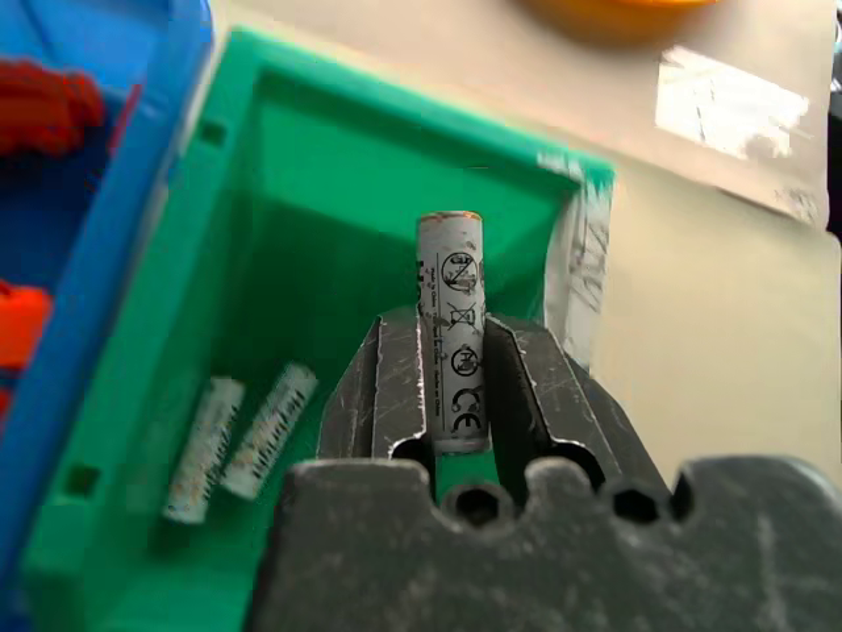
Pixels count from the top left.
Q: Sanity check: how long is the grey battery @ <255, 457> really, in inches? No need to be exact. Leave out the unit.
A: 2
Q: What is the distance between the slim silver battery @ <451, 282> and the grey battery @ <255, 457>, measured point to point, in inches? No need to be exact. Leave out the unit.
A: 5
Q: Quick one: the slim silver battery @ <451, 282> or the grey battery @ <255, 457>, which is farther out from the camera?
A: grey battery
